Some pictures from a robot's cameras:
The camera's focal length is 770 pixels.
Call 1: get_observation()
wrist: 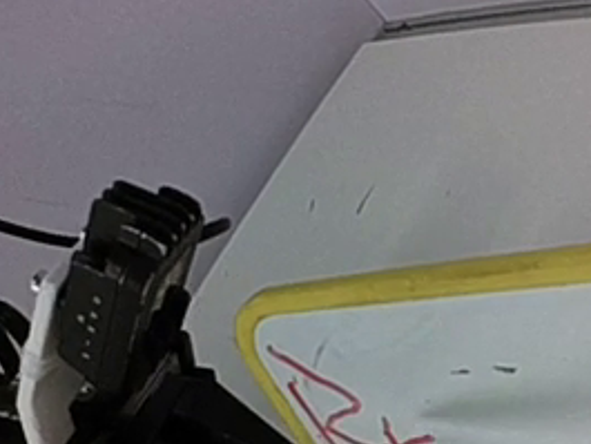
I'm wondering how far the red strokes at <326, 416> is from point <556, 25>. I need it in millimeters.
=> 455
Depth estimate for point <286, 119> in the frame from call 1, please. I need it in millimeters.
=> 757
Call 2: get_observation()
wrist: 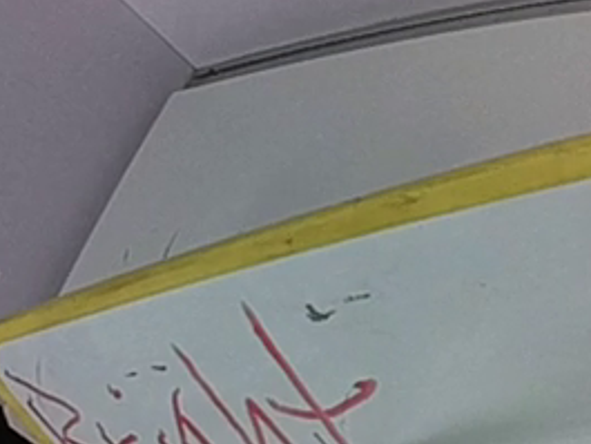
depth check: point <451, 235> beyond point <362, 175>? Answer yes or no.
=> No
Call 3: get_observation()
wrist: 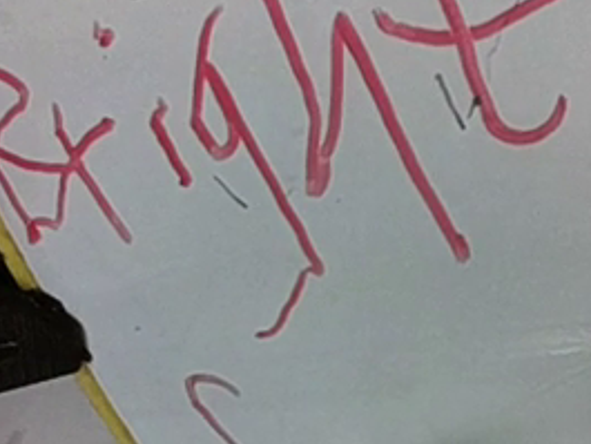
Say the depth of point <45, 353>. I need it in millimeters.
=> 178
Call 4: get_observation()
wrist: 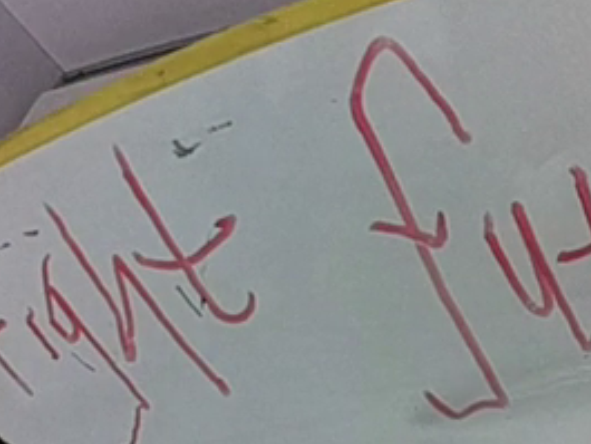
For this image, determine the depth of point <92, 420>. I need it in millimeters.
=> 216
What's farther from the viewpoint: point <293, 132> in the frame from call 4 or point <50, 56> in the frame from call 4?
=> point <50, 56> in the frame from call 4
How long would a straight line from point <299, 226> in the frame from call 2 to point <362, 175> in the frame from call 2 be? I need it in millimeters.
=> 369
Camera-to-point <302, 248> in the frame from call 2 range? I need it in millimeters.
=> 141
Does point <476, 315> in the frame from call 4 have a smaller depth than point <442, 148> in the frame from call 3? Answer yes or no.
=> No
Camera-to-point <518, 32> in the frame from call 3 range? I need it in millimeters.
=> 105
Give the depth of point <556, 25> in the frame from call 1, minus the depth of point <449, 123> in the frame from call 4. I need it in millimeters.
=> 418
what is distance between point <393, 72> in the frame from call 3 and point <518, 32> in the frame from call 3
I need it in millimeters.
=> 20
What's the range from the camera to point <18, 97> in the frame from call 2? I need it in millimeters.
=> 706
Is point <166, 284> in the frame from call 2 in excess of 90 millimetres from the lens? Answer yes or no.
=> Yes
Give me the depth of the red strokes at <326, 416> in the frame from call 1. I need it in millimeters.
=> 198
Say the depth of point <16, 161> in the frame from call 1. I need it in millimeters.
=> 618
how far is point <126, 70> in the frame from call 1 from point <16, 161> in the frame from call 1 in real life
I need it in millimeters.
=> 123
